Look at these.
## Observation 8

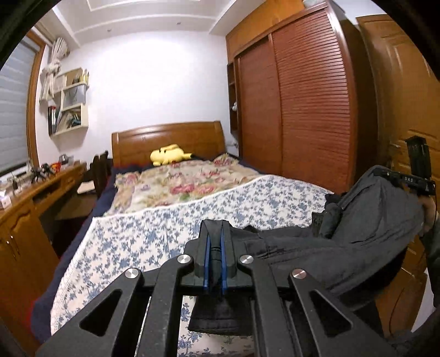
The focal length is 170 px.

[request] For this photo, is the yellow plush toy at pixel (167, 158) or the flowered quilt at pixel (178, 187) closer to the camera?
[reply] the flowered quilt
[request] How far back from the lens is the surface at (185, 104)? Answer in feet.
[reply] about 6.4 ft
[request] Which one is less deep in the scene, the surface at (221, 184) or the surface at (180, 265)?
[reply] the surface at (180, 265)
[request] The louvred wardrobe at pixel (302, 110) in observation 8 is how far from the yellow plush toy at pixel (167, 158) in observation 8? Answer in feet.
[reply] about 4.5 ft
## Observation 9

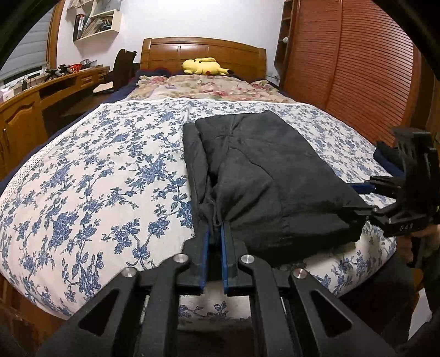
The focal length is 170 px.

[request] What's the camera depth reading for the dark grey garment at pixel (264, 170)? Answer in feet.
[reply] about 0.6 ft
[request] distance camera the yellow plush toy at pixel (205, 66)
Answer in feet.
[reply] about 4.4 ft
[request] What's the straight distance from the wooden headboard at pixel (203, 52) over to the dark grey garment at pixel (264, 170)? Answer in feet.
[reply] about 6.1 ft
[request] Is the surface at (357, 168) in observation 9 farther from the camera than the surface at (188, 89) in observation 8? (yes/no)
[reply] no
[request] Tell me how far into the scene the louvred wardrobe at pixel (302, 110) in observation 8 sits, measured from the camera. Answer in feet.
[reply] about 3.4 ft
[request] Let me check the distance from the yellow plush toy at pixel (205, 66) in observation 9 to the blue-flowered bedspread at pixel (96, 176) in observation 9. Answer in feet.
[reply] about 5.2 ft
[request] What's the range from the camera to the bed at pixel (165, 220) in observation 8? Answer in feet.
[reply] about 2.6 ft
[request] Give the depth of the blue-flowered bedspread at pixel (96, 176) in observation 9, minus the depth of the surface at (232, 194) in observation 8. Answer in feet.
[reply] -2.6 ft
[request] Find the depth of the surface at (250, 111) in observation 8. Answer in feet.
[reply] about 5.5 ft
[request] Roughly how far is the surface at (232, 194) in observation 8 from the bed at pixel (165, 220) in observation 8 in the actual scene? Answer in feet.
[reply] about 1.5 ft
